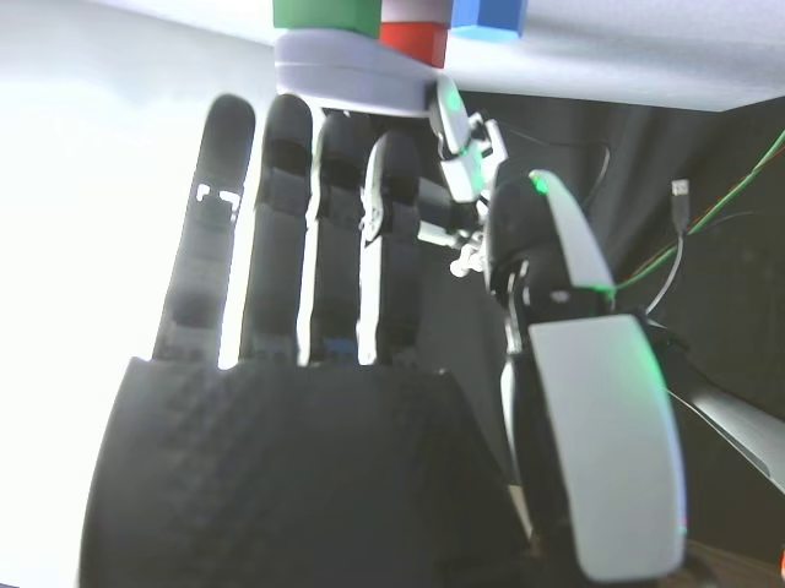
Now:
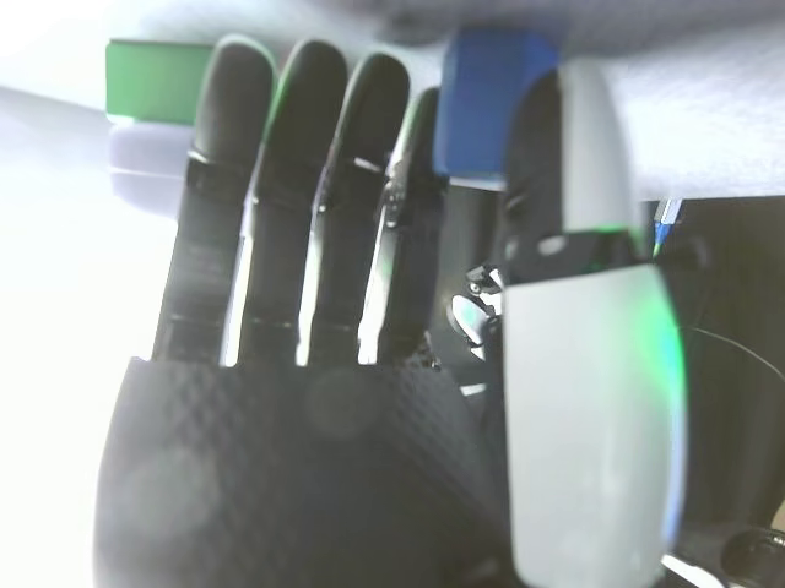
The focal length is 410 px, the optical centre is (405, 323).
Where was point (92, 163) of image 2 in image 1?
[247, 86]
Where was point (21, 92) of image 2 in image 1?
[200, 28]
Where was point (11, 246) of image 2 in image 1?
[194, 151]
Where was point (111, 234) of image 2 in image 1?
[259, 145]
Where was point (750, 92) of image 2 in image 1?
out of view
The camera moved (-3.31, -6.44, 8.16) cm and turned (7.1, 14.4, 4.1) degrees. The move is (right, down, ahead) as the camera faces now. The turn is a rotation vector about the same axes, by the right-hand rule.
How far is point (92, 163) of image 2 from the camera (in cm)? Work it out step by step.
In image 1: (247, 86)
Lens distortion: too large to triangulate
Depth by eye: about 42.0 cm
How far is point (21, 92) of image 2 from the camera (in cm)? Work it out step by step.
In image 1: (200, 28)
Lens distortion: too large to triangulate
Depth by eye: about 36.2 cm
